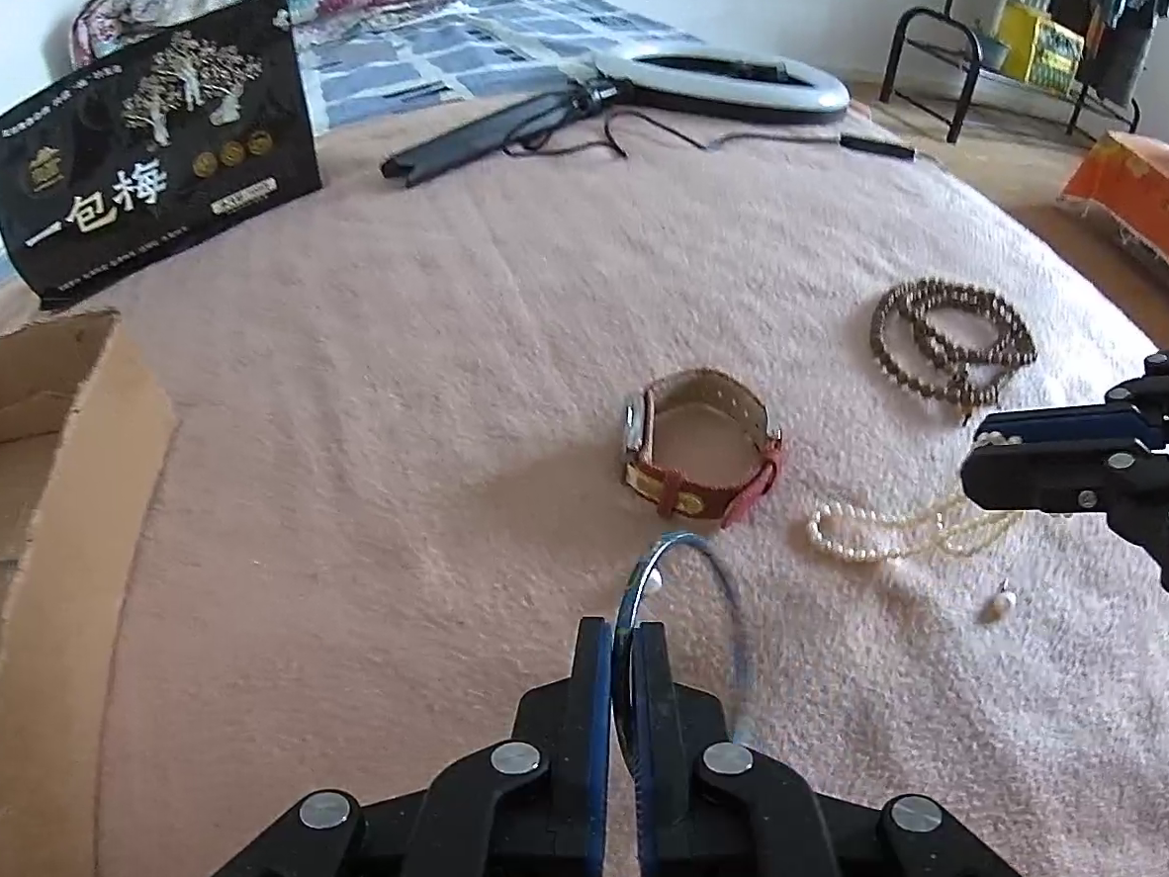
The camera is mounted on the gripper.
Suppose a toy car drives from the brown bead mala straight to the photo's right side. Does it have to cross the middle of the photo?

no

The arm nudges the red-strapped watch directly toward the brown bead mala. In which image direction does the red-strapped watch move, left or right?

right

